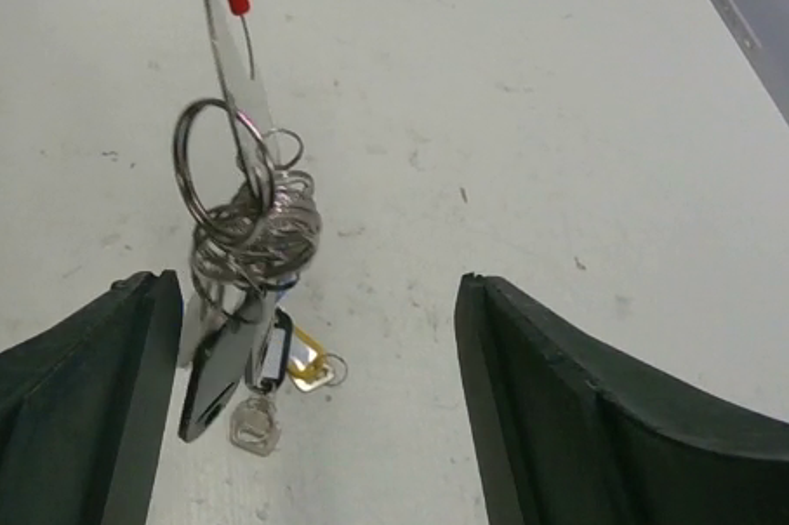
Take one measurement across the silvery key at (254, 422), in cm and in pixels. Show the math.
True size ≈ 2.9 cm
Edge pixels: (254, 397), (254, 454)
Apparent size = 454 − 397 = 57 px
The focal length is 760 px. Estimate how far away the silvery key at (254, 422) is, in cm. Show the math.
Distance = focal length × true size / apparent size = 760 × 2.9 / 57 = 38.7 cm
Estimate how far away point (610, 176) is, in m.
0.581
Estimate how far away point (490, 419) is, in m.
0.123
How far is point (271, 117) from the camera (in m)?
0.520
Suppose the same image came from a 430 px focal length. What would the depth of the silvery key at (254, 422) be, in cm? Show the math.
Distance = focal length × true size / apparent size = 430 × 2.9 / 57 = 21.9 cm
